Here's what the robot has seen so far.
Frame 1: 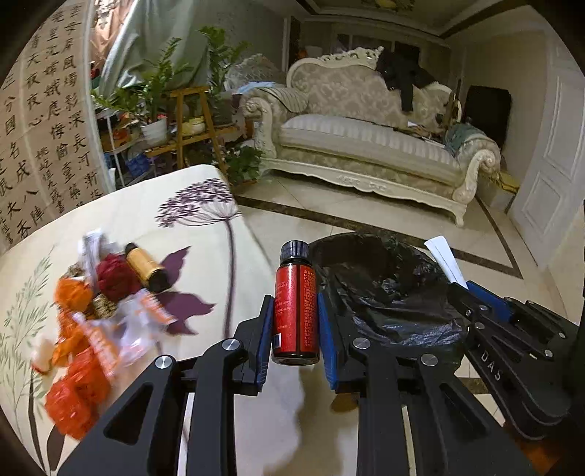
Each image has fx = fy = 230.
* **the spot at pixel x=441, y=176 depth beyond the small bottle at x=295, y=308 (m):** 1.07
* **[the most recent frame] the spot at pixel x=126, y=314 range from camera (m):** 0.13
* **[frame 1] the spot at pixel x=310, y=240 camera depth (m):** 1.19
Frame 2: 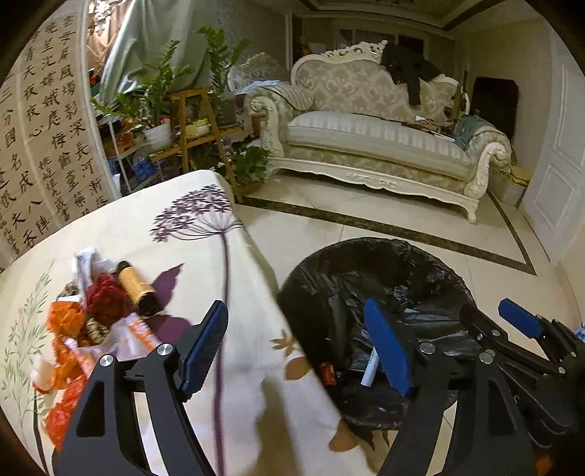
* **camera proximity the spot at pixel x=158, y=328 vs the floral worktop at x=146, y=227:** spot at pixel x=158, y=328
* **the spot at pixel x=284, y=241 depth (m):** 1.15
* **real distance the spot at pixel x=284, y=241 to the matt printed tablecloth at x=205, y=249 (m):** 0.94
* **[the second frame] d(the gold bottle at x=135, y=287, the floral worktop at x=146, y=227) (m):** 0.13
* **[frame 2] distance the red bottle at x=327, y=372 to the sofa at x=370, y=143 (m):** 1.30
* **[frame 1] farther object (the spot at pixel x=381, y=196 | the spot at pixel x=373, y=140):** spot at pixel x=381, y=196
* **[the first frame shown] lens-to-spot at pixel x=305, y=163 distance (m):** 1.48
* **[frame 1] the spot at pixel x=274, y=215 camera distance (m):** 1.34
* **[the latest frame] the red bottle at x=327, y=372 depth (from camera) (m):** 0.26
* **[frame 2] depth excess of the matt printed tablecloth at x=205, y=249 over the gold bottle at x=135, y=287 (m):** 0.06
